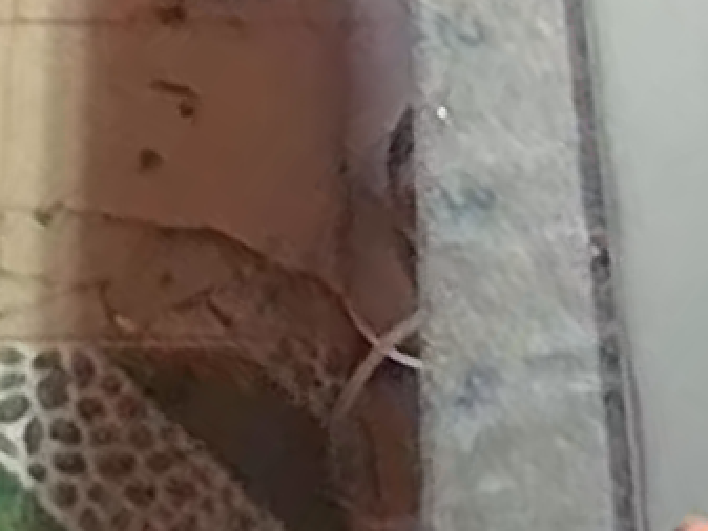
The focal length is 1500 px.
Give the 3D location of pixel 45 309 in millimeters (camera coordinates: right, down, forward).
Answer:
(-341, 49, 1653)

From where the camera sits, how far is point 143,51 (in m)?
1.78

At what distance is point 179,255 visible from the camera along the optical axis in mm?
1665

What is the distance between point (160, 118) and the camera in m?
1.76

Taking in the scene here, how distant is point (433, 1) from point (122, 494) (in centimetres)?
93.2

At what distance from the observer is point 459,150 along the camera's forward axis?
2.539 ft

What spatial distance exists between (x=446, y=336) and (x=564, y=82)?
0.15m

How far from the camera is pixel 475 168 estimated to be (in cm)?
77.1

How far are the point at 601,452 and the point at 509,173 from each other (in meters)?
0.15

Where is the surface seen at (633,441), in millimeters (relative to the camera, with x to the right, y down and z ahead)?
(135, 86, 724)

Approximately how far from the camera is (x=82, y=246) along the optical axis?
1.67 metres

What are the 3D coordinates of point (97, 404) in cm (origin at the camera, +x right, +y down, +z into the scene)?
(-28.1, 15.2, 163.7)

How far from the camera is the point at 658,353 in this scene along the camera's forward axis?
2.411 ft

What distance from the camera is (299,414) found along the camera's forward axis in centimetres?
159.0

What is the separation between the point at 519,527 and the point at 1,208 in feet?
3.73

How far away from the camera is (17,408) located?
163.4 centimetres

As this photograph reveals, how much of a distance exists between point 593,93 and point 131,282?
37.69 inches
